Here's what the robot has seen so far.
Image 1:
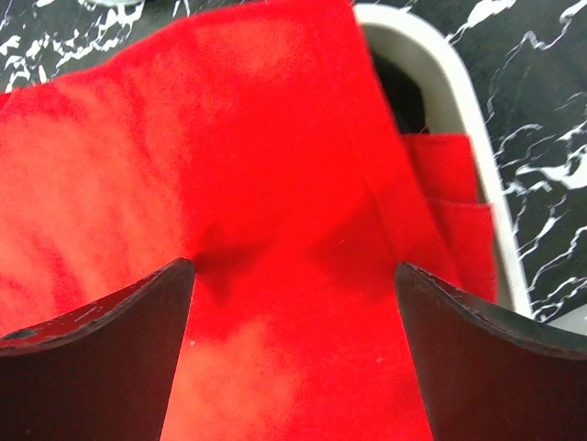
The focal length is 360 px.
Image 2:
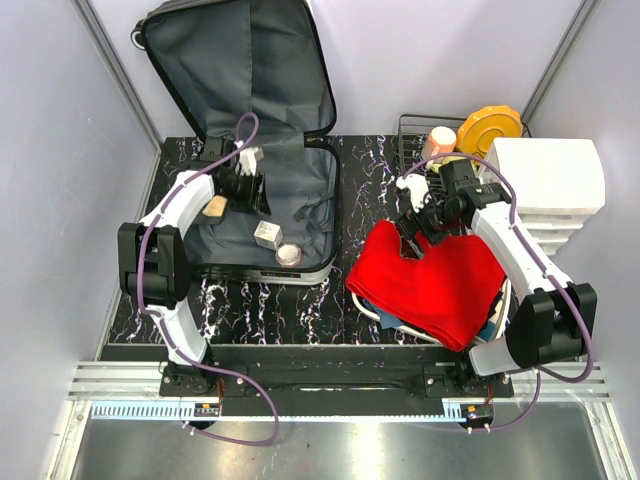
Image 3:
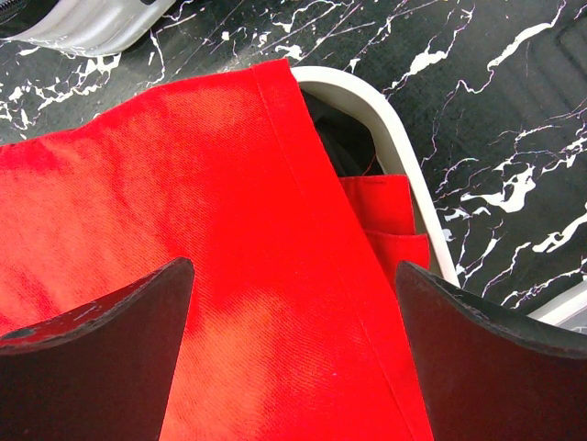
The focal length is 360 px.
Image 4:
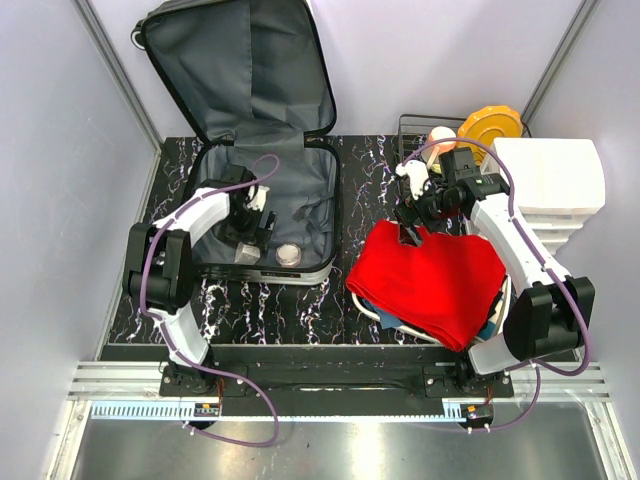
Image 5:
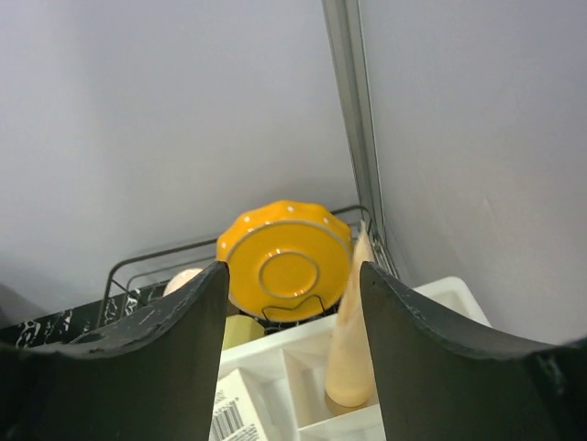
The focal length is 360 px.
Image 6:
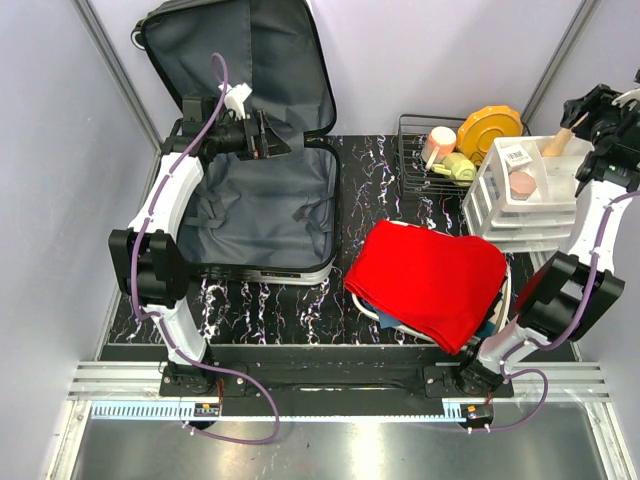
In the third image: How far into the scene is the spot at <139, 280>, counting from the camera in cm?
12.0 cm.
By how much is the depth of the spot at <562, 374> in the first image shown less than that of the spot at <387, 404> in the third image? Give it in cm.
12.5 cm.
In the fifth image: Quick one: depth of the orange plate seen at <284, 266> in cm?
46.6 cm.
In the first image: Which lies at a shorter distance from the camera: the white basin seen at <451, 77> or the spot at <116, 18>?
The white basin seen at <451, 77>.
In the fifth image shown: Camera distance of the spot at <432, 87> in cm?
23.1 cm.
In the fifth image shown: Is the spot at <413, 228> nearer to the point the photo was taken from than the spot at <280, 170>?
Yes.
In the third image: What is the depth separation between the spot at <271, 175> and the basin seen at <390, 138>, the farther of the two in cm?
4.3 cm.
